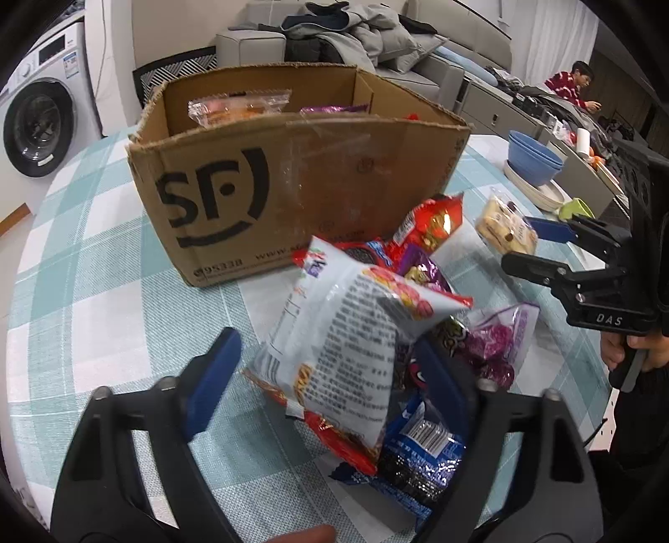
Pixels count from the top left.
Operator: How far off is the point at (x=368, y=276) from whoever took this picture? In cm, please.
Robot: 10.6 cm
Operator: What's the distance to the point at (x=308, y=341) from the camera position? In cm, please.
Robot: 10.8 cm
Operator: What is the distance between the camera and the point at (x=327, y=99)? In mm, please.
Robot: 266 mm
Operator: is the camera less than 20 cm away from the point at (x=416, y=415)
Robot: Yes
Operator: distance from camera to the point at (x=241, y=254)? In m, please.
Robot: 0.169 m
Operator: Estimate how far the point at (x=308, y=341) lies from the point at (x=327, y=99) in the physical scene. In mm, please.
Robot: 280 mm
